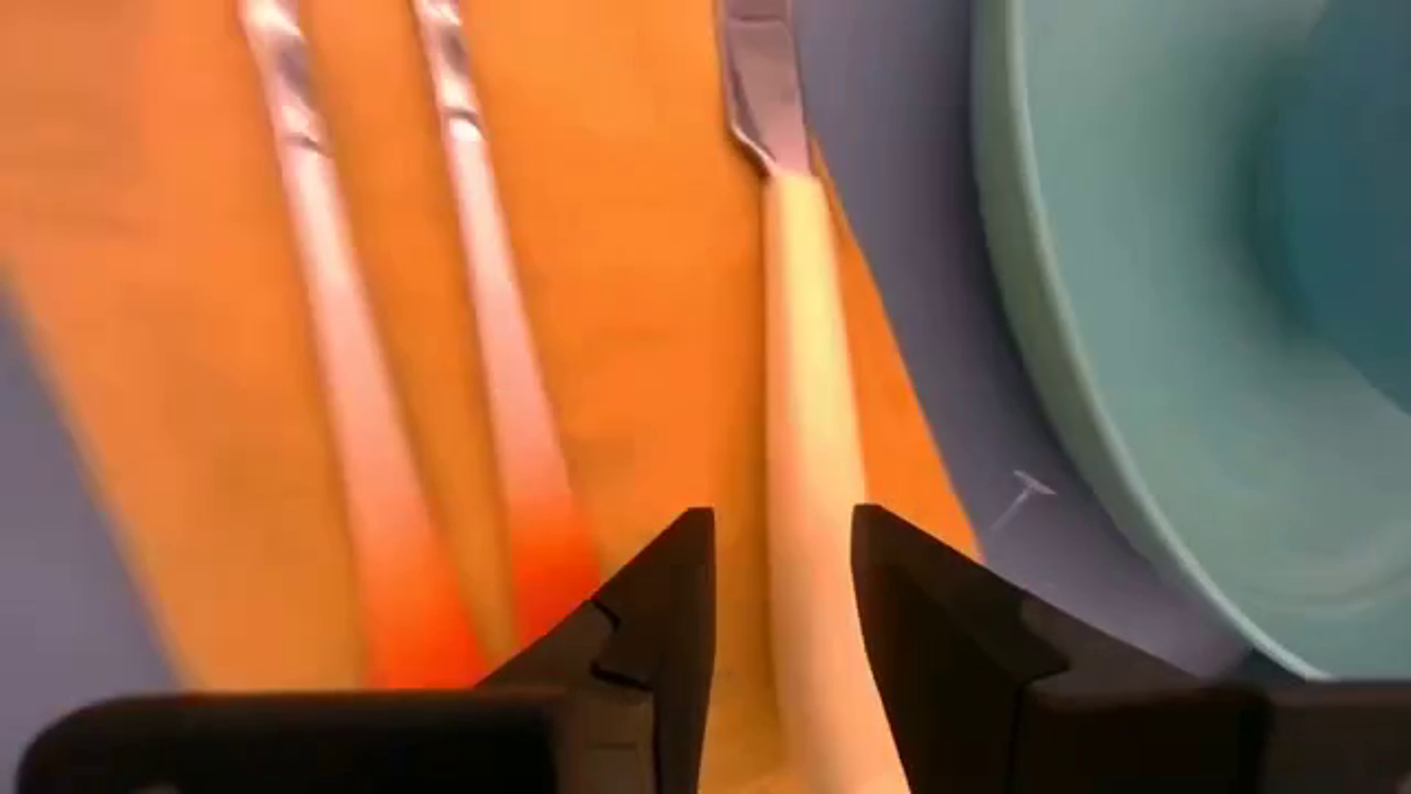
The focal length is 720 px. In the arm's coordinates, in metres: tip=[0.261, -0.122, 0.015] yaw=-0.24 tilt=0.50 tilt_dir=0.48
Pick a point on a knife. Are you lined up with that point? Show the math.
Knife: at (799, 398)
Spot straight below the gripper: (744, 515)
Offset right in the picture ≈ 0.009 m
Offset up in the picture ≈ 0.020 m
Picture right, in the arm's axes = (cos(yaw), sin(yaw)) = (cos(-0.24), sin(-0.24)) = (0.971, -0.238)
Picture up, in the arm's axes = (-sin(yaw), cos(yaw)) = (0.238, 0.971)
Move = offset right × picture right + offset up × picture up = 0.009 × (0.971, -0.238) + 0.020 × (0.238, 0.971) = (0.013, 0.017) m
New position = tip + move = (0.261, -0.122) + (0.013, 0.017) = (0.274, -0.105) m
Distance to move = √(0.013² + 0.017²) = 0.021 m
Lined up (within 0.02 m)? 0.021 ≥ 0.02, so no
